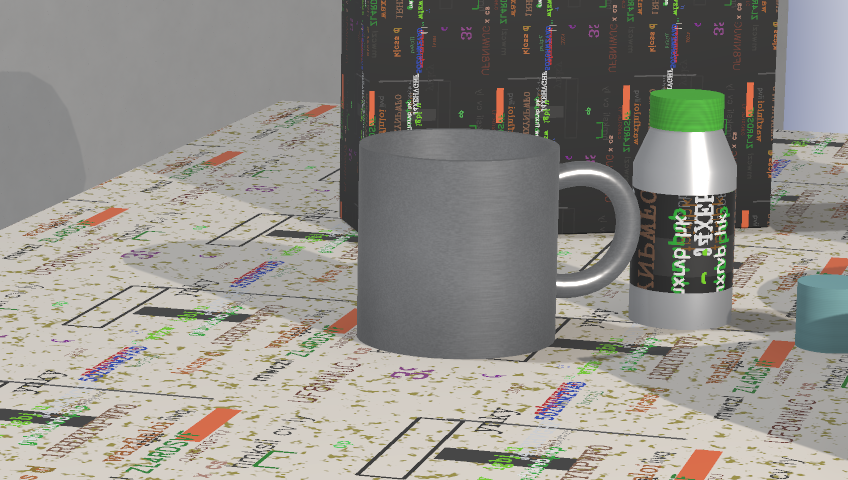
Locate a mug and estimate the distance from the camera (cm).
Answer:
(472, 241), 115.6 cm

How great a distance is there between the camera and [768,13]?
55.71 inches

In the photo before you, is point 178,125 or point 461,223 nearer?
point 461,223

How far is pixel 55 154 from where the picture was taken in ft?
15.92

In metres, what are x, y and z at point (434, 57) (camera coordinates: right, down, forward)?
(0.005, -0.083, 1.378)

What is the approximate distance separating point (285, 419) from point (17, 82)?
12.322ft

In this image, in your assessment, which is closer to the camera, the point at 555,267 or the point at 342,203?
the point at 555,267

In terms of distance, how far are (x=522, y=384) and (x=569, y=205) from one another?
29.2 centimetres

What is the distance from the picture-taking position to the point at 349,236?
55.05 inches

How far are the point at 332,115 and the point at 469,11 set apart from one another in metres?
0.38

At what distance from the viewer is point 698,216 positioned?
121.2cm

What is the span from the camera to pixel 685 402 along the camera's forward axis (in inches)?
43.49

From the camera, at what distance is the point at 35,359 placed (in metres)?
1.15

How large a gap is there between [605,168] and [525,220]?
56 mm

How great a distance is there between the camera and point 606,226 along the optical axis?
141.5 centimetres

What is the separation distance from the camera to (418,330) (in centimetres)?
116.5

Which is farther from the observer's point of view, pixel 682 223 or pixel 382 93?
pixel 382 93

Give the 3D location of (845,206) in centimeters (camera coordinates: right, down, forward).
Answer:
(20.8, -1.7, 149.4)
